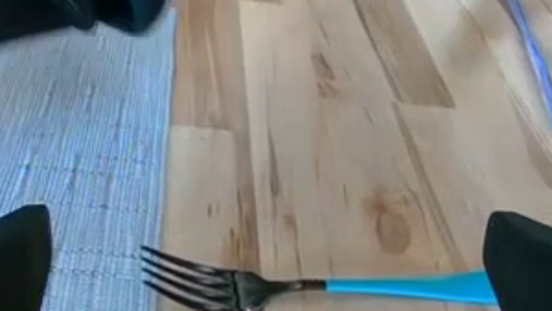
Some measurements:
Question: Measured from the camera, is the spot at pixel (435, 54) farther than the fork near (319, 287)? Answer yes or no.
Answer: Yes

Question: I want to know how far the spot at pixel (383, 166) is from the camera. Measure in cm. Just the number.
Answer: 32.3

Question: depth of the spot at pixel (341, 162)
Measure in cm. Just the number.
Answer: 31.8

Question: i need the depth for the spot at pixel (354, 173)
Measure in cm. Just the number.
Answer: 31.4

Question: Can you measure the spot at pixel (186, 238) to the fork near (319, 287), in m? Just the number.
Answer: 0.060

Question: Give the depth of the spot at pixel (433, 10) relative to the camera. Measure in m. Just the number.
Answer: 0.478

